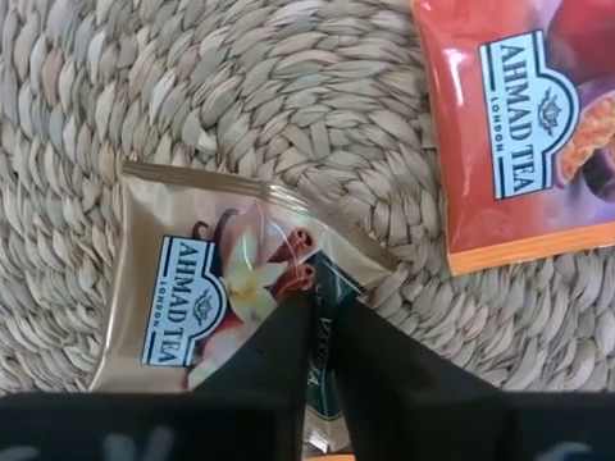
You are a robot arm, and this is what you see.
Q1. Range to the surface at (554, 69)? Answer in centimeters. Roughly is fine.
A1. 8

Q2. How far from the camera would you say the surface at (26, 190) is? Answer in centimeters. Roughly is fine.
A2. 10

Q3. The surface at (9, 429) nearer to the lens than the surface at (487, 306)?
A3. Yes

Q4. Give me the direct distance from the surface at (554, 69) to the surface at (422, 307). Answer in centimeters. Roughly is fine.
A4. 5

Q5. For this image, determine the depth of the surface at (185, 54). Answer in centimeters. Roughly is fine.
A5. 9

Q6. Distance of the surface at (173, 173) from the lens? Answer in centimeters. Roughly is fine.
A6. 9

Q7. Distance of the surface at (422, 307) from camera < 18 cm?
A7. Yes

